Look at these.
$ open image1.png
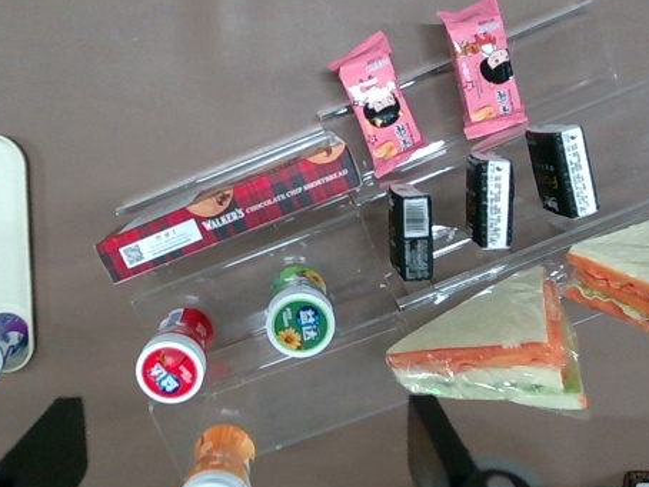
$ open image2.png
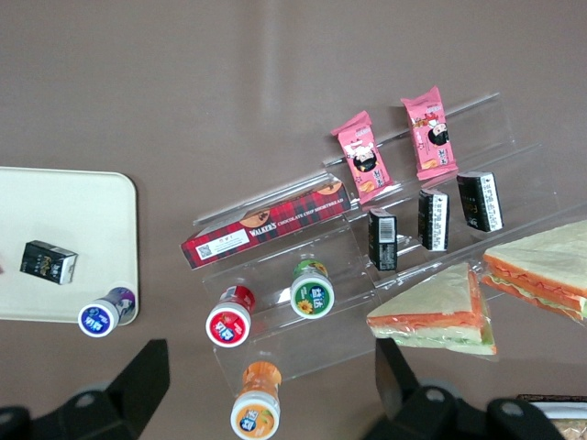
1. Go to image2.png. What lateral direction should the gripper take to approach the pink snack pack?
right
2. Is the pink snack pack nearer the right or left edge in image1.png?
right
